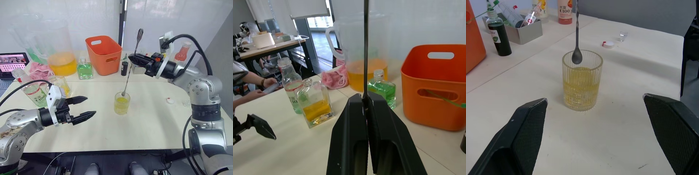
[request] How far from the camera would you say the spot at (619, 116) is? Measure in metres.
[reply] 0.271 metres.
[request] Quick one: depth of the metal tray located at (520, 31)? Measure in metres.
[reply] 0.443 metres.
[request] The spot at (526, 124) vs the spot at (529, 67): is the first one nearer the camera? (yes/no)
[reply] Yes.
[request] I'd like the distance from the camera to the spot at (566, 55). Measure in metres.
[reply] 0.249 metres.
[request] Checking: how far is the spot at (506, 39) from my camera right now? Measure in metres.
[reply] 0.390 metres.
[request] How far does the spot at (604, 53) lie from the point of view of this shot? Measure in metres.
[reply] 0.448 metres.
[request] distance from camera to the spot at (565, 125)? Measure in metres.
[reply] 0.252 metres.
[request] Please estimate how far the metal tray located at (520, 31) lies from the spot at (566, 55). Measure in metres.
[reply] 0.279 metres.
